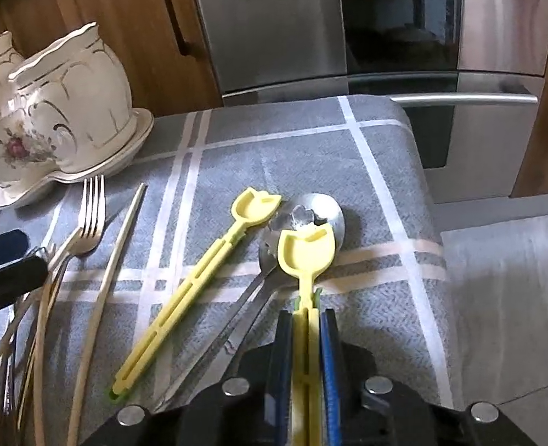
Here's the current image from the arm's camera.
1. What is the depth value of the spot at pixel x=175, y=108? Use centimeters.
53.3 centimeters
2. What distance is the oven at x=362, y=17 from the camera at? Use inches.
16.7 inches
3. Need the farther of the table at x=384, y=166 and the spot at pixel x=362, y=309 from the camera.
the table at x=384, y=166
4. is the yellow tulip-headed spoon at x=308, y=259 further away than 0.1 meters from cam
yes
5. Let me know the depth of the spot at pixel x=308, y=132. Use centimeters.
24.2 centimeters
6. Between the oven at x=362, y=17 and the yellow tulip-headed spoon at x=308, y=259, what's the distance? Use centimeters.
44.1 centimeters
